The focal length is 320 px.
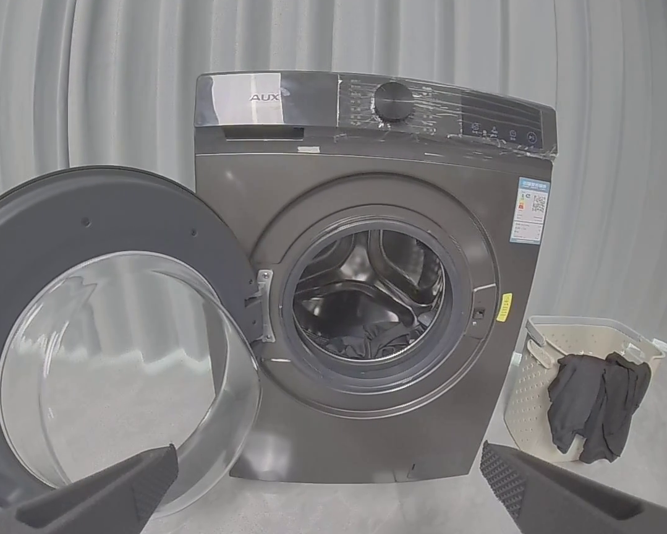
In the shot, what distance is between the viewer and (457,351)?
580 mm

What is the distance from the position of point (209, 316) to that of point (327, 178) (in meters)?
0.262

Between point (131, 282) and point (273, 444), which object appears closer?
point (131, 282)

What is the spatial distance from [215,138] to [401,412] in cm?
60.4

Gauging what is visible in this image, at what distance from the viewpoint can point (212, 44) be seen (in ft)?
2.808

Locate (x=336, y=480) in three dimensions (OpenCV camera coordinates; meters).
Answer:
(0.010, 0.500, 0.658)

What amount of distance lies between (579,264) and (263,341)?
1.327 m

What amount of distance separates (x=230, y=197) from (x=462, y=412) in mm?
619

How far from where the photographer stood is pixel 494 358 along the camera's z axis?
583 mm

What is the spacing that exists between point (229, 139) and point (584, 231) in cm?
137.9

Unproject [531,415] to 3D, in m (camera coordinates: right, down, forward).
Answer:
(0.547, 0.398, 0.742)

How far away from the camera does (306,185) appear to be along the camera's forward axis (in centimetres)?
48.0

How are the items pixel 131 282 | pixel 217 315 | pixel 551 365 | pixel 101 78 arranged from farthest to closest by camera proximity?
pixel 101 78
pixel 551 365
pixel 217 315
pixel 131 282

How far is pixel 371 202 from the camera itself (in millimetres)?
501

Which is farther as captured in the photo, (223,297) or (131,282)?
(223,297)

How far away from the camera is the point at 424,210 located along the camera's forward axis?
508 millimetres

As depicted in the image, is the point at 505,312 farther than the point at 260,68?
No

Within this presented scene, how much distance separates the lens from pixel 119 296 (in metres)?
0.291

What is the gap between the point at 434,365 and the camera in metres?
0.584

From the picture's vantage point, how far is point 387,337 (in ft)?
2.550

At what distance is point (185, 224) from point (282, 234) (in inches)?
7.19

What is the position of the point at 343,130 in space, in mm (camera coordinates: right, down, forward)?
(15, -200, 454)

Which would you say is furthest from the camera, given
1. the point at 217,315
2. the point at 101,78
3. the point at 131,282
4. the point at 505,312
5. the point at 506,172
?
the point at 101,78
